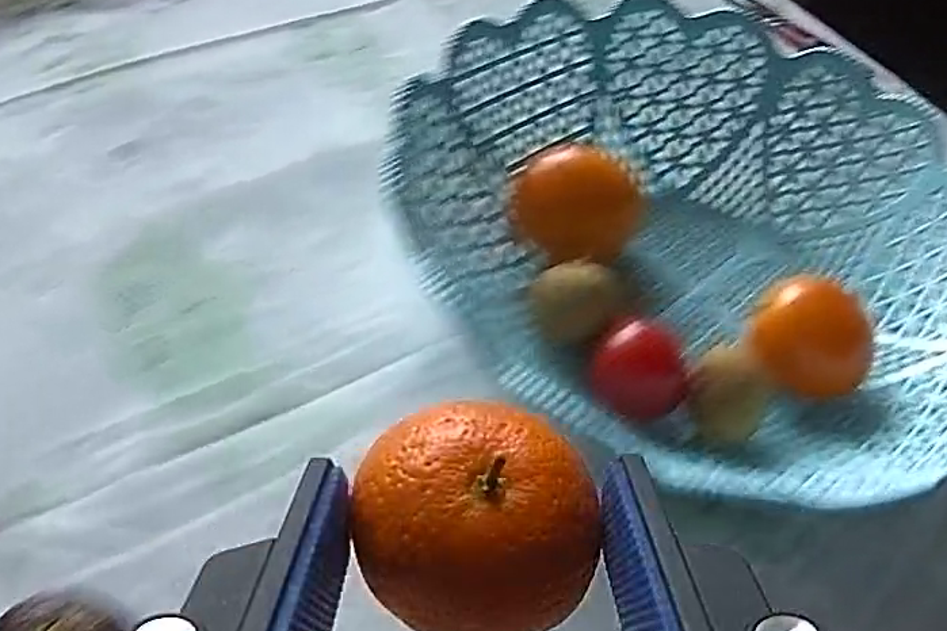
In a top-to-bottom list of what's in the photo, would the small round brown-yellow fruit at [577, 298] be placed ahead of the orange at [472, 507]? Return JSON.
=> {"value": "yes"}
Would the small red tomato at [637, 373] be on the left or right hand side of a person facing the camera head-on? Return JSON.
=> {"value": "left"}
